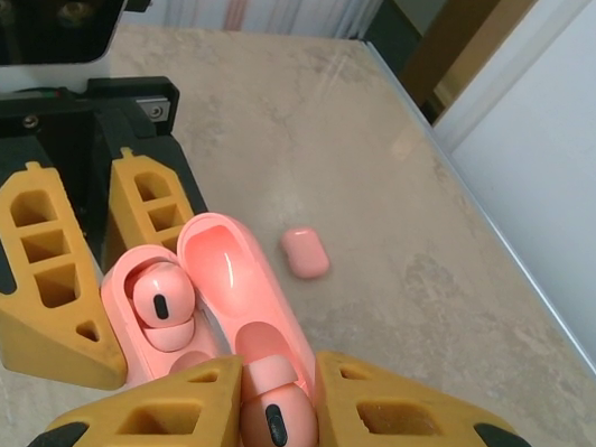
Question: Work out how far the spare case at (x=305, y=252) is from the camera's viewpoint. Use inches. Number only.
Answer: 19.1

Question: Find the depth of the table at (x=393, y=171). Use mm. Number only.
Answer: 652

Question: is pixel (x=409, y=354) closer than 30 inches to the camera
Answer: Yep.

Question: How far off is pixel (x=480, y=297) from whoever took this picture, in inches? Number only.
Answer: 22.4

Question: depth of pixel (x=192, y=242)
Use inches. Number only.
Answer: 4.5

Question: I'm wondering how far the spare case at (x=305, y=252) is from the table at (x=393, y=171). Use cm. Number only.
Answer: 23.8

